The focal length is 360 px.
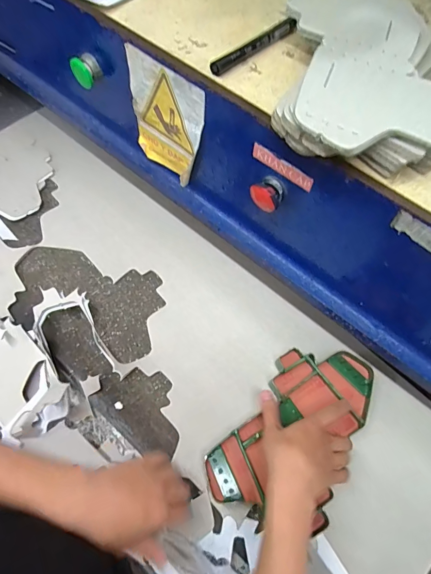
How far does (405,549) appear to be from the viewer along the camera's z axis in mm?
503

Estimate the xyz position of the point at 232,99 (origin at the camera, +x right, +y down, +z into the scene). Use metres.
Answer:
(0.019, -0.204, 0.390)

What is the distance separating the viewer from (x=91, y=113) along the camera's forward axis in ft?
2.021

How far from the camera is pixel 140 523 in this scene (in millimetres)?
374

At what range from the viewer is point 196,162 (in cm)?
50.5

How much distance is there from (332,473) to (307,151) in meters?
0.374

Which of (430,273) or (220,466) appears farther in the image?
(220,466)

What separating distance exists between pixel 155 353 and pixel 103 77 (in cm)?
43.1

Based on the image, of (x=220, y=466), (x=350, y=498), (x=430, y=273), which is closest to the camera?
(x=430, y=273)

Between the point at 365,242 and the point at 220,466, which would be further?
the point at 220,466

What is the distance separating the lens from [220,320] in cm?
62.1

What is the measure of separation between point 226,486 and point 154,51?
562 millimetres

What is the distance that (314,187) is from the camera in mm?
396

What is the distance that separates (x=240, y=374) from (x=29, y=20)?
647 millimetres

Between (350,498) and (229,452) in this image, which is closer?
(229,452)

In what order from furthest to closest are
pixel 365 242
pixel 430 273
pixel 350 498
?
pixel 350 498 > pixel 365 242 > pixel 430 273

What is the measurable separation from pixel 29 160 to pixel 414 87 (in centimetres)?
69.2

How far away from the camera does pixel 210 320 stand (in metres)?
0.620

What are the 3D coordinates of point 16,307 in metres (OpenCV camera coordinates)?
(-0.338, 0.035, 0.609)

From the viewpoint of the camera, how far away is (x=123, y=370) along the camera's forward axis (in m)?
0.560

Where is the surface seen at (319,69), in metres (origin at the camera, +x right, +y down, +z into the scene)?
(0.100, -0.211, 0.347)

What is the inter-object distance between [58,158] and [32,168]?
5.5 cm

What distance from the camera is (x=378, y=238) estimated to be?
388mm
